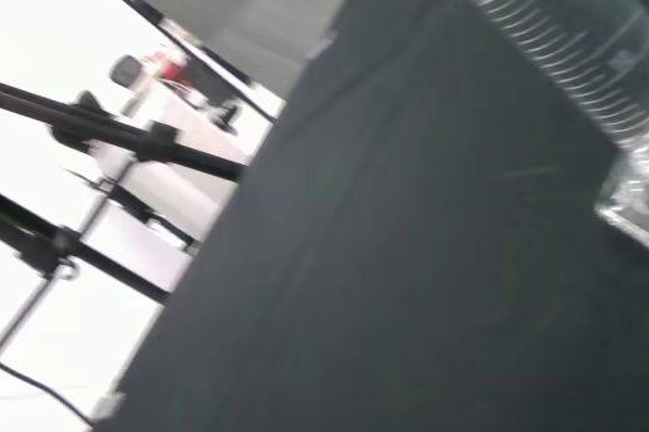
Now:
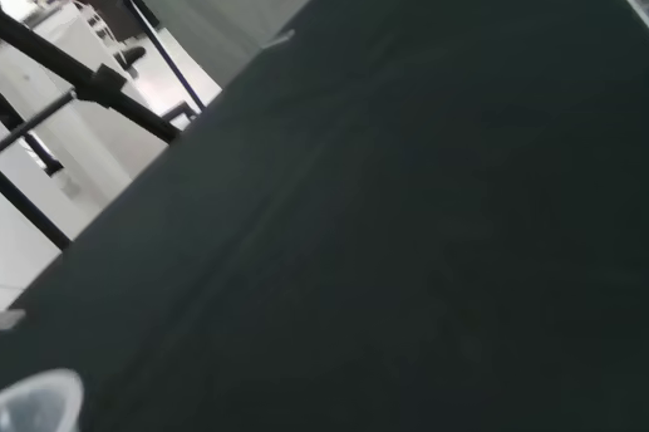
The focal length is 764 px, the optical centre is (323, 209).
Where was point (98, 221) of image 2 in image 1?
[182, 280]
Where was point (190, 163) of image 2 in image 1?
[256, 194]
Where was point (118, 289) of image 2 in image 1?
[200, 347]
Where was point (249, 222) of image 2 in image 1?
[311, 238]
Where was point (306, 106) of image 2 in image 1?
[355, 96]
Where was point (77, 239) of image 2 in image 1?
[166, 304]
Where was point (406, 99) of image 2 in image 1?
[451, 50]
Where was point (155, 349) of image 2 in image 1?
[234, 407]
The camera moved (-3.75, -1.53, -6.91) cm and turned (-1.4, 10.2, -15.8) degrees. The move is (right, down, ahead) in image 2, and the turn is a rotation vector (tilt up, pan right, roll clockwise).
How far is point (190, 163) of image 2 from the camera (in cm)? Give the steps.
Match in image 1: (256, 194)
Lens distortion: small
With the camera's turn undone = (256, 194) rotated by (1.4, -10.2, 15.8) degrees = (126, 137)
Disparity in x = 126 - 190 = -64 px
Pixels from centre = 126 - 323 = -197 px
Depth = (focal length * move right - pixels from centre * move ahead) / disparity = (764 * (-3.75) - (-197) * (-6.91)) / (-64) = (-2865 - 1361.27) / (-64) = -4226.27 / (-64) = 66.0 cm
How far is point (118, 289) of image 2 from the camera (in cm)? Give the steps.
Match in image 1: (200, 347)
Lens distortion: small
With the camera's turn undone = (200, 347) rotated by (1.4, -10.2, 15.8) degrees = (25, 275)
Disparity in x = 25 - 118 = -93 px
Pixels from centre = 25 - 323 = -298 px
Depth = (focal length * move right - pixels from centre * move ahead) / disparity = (764 * (-3.75) - (-298) * (-6.91)) / (-93) = (-2865 - 2059.18) / (-93) = -4924.18 / (-93) = 52.9 cm
